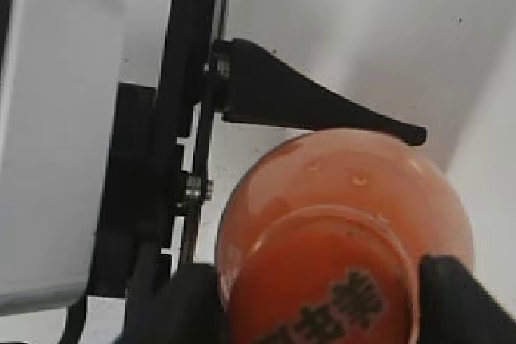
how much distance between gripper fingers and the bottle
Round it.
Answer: 0.02 m
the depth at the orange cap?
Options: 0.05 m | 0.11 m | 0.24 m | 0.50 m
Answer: 0.11 m
